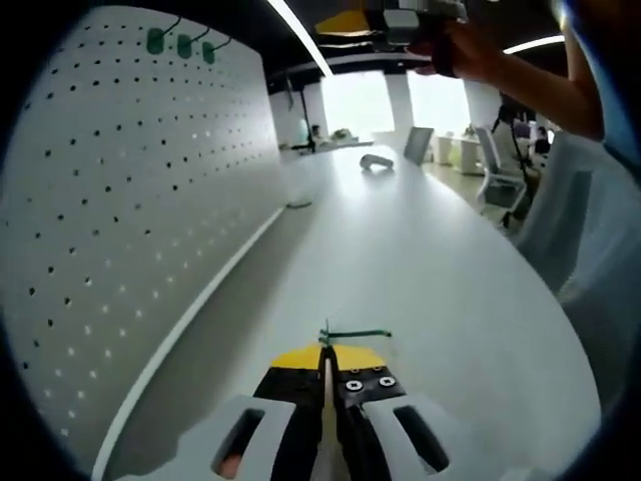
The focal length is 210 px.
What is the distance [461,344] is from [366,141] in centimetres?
326.2

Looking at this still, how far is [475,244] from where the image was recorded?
223 millimetres

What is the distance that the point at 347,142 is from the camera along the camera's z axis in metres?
3.297

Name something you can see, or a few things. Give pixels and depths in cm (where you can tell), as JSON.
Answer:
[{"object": "white tabletop", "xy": [420, 260], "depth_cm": 21.9}, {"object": "thin green wire hook", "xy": [353, 335]}, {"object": "white pegboard", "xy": [131, 200]}]

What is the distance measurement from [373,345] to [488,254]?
0.182m

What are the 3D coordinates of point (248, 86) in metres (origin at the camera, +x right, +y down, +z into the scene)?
(-0.137, -0.288, 0.291)

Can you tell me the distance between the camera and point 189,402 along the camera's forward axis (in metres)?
0.102

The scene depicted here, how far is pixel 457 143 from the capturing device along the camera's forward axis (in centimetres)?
349.8

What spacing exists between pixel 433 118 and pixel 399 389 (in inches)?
237.42

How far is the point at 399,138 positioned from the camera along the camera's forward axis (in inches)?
185.31

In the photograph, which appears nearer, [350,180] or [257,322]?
[257,322]

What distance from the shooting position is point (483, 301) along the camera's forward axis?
0.147 m

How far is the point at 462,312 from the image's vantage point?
0.145m

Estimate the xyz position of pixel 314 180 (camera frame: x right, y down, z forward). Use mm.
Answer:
(-30, -210, 676)

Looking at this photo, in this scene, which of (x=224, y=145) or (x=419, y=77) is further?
(x=419, y=77)

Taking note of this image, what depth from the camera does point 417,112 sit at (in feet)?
14.139

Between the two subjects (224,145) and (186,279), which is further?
(224,145)

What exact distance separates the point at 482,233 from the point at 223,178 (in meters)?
0.366
